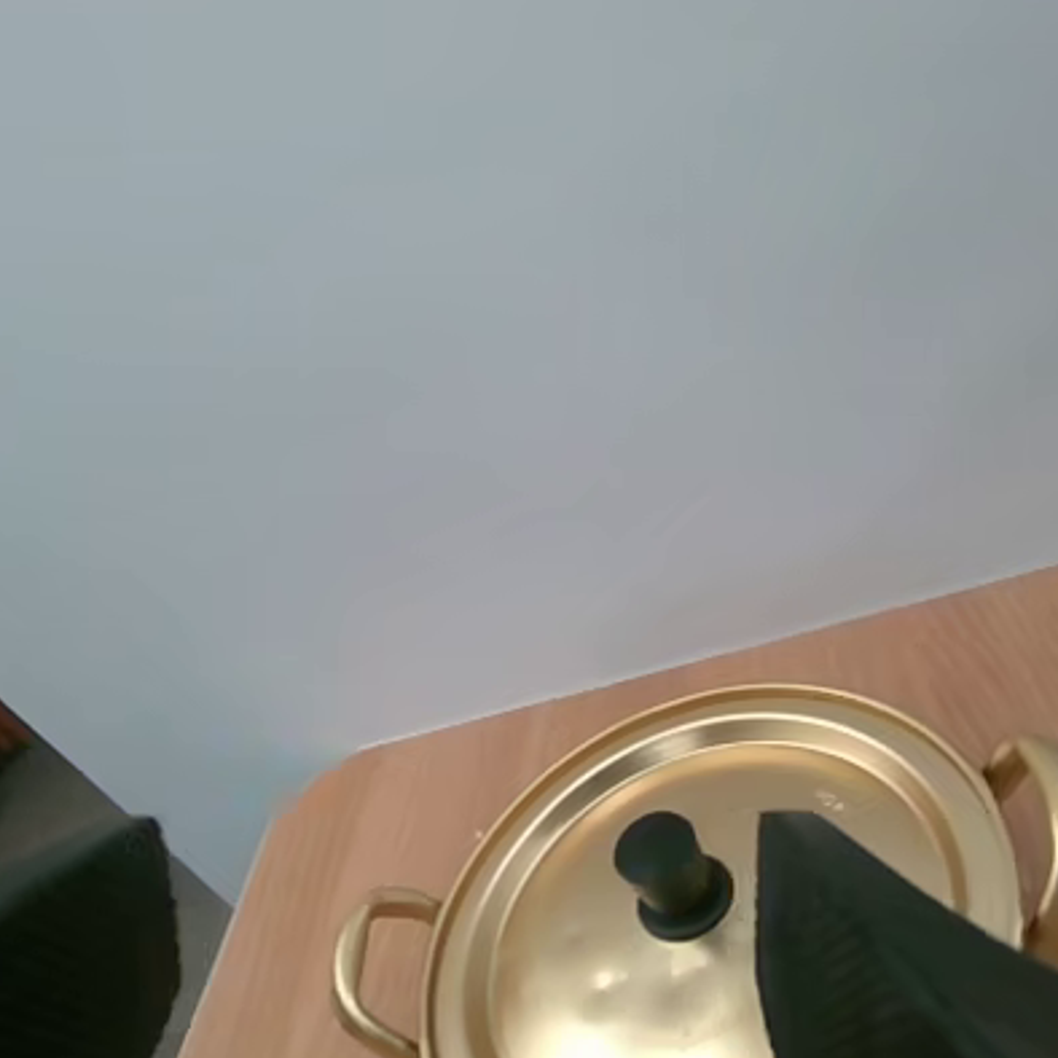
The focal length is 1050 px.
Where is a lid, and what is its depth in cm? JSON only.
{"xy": [584, 1002], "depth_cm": 28.0}
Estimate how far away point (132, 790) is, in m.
0.576
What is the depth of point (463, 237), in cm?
36.2
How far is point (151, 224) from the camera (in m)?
0.363
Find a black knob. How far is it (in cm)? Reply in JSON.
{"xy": [675, 868], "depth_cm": 26.7}
